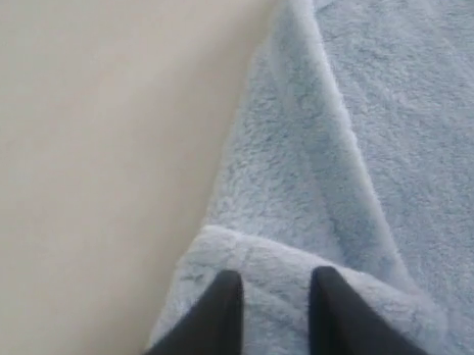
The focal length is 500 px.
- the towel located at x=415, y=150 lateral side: right
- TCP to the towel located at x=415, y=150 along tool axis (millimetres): 101
